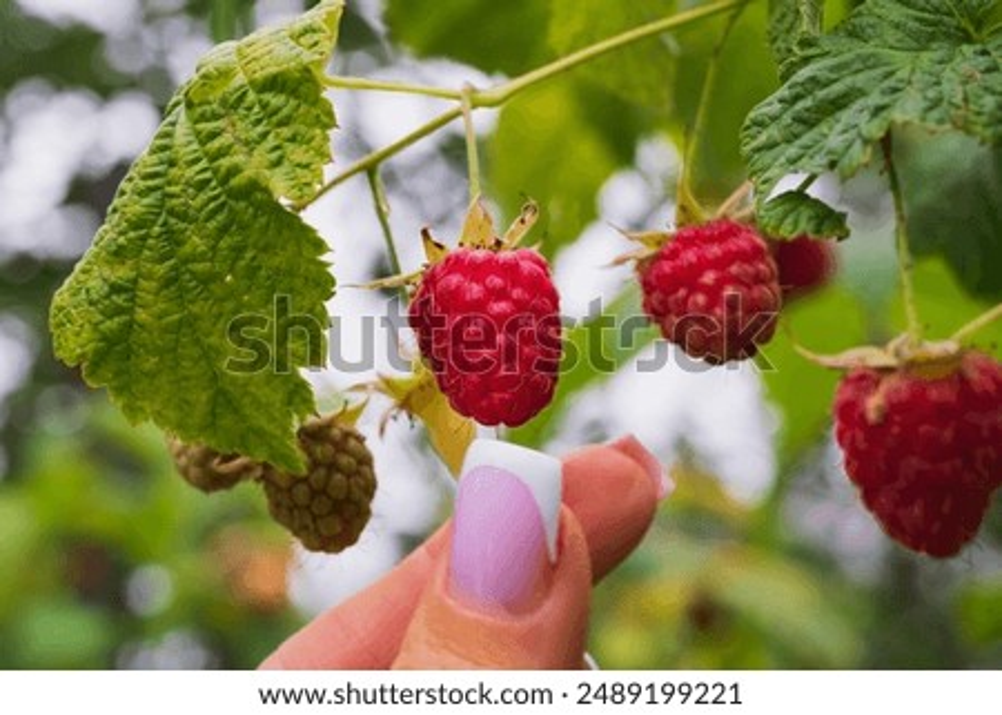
the ripe raspberry on stem near (490, 324) major axis length: 26 mm
the unripe green raspberry near (326, 486) est. width: 15 mm
the ripe raspberry on stem near (490, 324) aperture needed: 16 mm
the ripe raspberry on stem near (490, 324) distance from viewpoint: 293 mm
